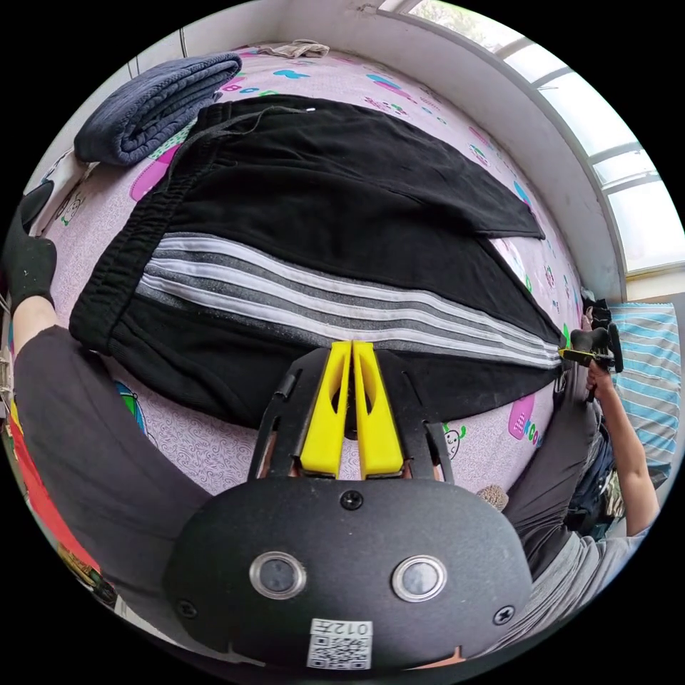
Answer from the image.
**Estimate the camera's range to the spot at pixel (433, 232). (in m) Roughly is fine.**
About 0.26 meters.

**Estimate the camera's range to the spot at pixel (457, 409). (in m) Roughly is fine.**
About 0.26 meters.

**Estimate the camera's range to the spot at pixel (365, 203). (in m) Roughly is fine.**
About 0.21 meters.

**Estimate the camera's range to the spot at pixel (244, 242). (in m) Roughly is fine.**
About 0.17 meters.

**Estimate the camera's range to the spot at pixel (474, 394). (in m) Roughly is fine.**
About 0.27 meters.

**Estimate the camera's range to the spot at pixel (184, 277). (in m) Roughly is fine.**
About 0.14 meters.

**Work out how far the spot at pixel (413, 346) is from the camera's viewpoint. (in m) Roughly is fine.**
About 0.24 meters.

